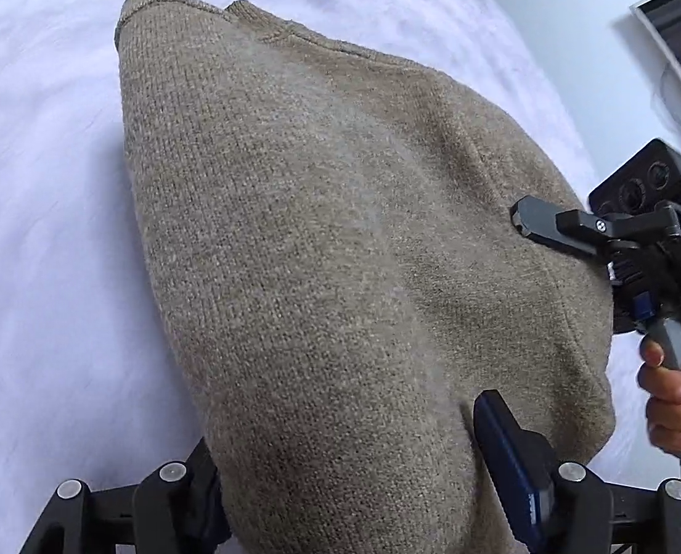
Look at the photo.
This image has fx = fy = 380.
From the lens, the point at (670, 230) is about 12.7 centimetres away.
The range from the camera to the point at (558, 0) is 107.1 centimetres.
Comparing the point at (606, 7) with the point at (79, 437), the object at greater depth is the point at (606, 7).
Comparing the point at (625, 272) with the point at (660, 260), the nearer to the camera is the point at (660, 260).
In camera coordinates, the point at (659, 350) has a depth of 15.5 centimetres.
